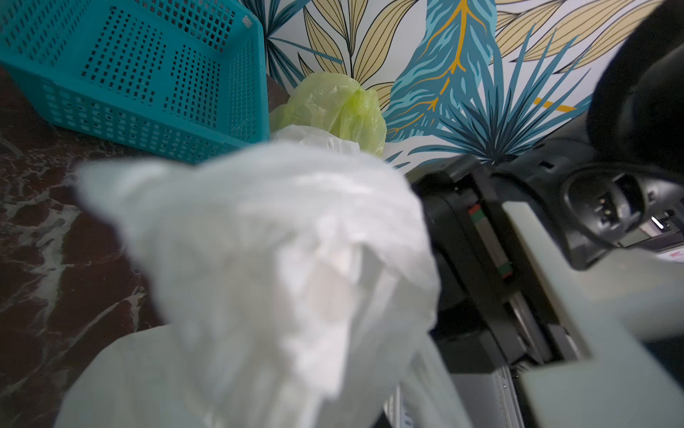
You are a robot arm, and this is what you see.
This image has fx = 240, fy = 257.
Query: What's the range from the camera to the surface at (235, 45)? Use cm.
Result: Approximately 49.5 centimeters.
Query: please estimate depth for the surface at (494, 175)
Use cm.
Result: 12.5 centimeters or so.
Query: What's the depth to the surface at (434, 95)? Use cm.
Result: Maybe 62.4 centimeters.
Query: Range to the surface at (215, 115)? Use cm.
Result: Estimated at 44.4 centimeters.
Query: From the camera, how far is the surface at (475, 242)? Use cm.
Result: Close to 9.4 centimeters.
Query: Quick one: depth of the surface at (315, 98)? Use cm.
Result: I'd estimate 45.1 centimeters.
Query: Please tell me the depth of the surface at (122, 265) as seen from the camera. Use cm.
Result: Maybe 26.4 centimeters.
